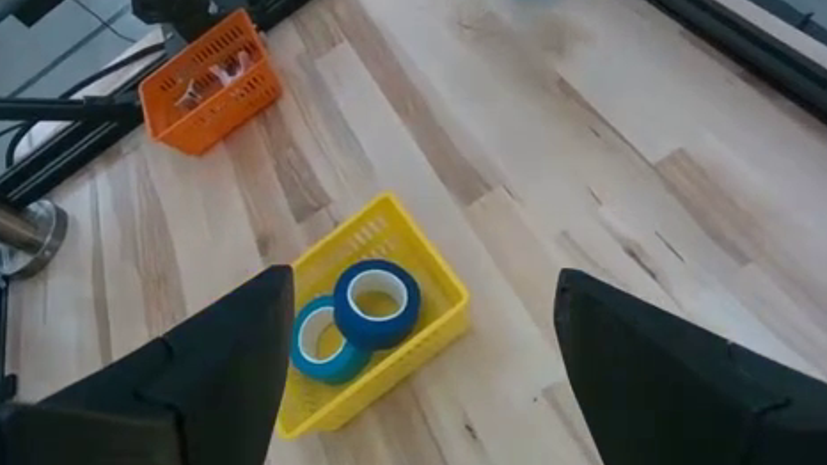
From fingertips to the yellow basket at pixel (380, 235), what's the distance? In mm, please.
335mm
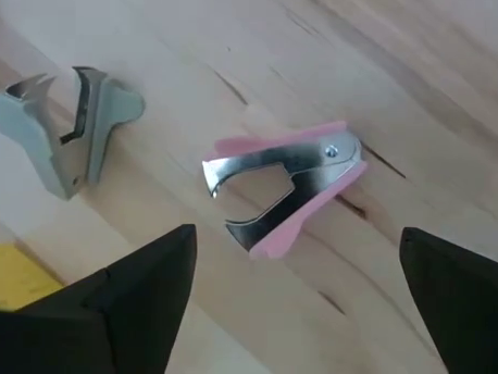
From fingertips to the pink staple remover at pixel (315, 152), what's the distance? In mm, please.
31mm
